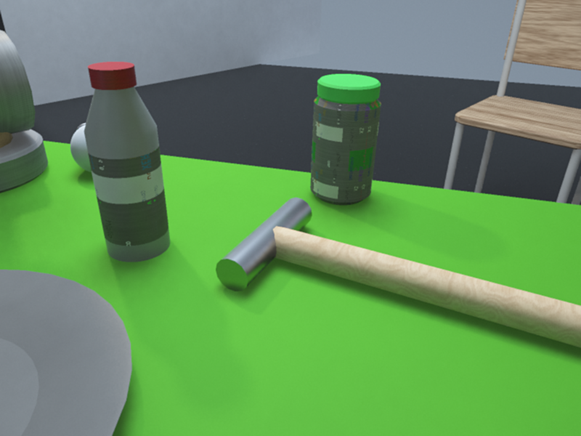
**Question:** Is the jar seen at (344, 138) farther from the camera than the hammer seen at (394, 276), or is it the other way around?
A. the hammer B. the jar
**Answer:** B. the jar

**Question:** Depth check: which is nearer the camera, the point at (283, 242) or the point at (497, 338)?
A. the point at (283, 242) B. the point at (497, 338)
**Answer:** B. the point at (497, 338)

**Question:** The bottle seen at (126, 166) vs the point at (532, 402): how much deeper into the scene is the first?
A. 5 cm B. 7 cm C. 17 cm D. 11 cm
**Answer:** B. 7 cm

